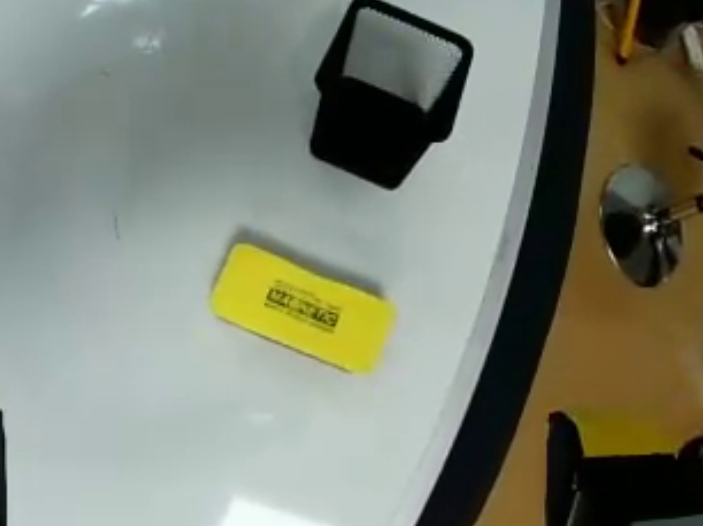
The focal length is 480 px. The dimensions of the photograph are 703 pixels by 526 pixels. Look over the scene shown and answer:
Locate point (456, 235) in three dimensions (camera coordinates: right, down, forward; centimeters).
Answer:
(7.7, -1.9, 34.9)

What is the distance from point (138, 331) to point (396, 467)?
19.7 cm

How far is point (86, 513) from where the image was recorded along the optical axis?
0.881 feet

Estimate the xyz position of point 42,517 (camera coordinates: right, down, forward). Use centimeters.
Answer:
(-20.9, 19.3, 26.0)

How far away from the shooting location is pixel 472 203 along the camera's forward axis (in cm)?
35.6

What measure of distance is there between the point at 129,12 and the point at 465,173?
30.7 cm

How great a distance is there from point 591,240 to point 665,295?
358 millimetres

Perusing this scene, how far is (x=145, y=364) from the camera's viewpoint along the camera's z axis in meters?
0.30

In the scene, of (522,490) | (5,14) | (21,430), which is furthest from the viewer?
(522,490)

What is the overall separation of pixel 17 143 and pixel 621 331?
143.0 cm

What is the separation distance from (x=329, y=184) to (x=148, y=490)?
0.25 m

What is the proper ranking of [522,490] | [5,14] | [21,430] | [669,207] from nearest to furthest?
[21,430] < [5,14] < [522,490] < [669,207]

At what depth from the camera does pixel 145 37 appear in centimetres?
33.5

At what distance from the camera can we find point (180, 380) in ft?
0.98

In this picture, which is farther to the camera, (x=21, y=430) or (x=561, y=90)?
(x=561, y=90)

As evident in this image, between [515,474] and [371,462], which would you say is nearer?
[371,462]

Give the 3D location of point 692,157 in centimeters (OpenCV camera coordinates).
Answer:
(122.4, -31.9, 137.3)

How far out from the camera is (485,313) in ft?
1.12

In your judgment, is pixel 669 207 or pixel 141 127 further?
pixel 669 207

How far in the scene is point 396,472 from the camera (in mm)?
313

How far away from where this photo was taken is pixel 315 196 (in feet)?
1.10

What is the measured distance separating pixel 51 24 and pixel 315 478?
1.384ft

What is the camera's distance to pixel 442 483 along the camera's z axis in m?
0.32
